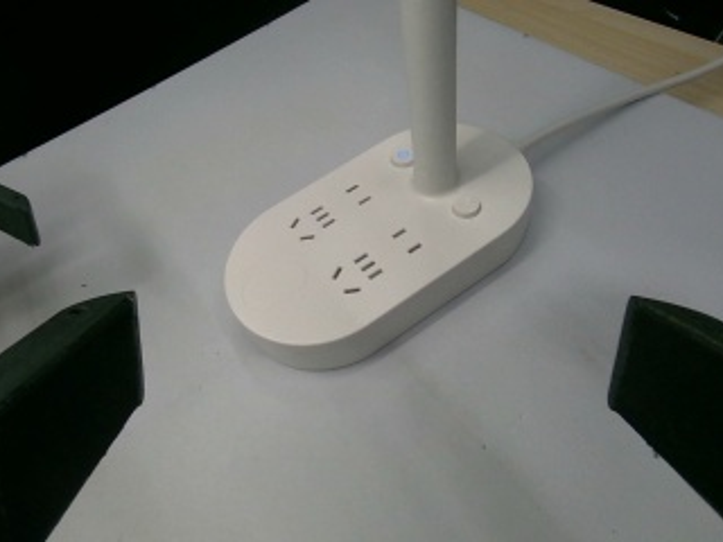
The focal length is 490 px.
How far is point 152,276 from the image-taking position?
12.15 inches

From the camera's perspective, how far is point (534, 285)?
0.263 meters

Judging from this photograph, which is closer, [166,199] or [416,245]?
[416,245]

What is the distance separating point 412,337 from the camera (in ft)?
0.839

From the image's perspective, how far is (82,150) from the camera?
0.406 m

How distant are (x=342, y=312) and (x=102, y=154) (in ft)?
0.947

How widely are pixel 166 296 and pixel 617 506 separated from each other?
25.4 centimetres

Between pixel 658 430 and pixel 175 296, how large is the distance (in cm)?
26.6

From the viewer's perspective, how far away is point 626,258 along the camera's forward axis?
0.866 ft

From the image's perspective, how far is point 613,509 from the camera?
19.9 cm

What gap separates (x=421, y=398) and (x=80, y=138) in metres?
0.377

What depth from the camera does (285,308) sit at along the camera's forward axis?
241 millimetres

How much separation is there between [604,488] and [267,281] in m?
0.174

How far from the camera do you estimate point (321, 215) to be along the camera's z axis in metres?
0.273

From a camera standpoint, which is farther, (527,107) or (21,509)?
(527,107)

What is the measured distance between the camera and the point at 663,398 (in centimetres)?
8.6

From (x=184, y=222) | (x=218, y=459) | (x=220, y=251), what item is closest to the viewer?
(x=218, y=459)

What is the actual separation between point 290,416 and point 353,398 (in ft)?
0.106

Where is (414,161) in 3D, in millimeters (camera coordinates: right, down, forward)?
(27, -57, 256)

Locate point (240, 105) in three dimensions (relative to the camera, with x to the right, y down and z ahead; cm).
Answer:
(-10.1, -13.9, 40.3)

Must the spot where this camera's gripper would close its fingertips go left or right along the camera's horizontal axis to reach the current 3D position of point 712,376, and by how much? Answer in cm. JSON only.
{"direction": "right", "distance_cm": 5.2}

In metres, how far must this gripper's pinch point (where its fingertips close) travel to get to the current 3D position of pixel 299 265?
0.147

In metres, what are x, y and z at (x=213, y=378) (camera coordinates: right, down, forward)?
(-0.080, 0.058, 0.259)

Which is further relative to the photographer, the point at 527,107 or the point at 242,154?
the point at 242,154

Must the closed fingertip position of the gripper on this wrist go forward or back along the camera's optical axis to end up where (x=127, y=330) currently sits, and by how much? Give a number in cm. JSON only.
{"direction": "back", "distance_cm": 3.2}

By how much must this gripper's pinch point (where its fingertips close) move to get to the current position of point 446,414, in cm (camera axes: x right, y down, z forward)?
(3.8, 6.0, 11.7)

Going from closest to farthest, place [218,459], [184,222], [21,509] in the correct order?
1. [21,509]
2. [218,459]
3. [184,222]
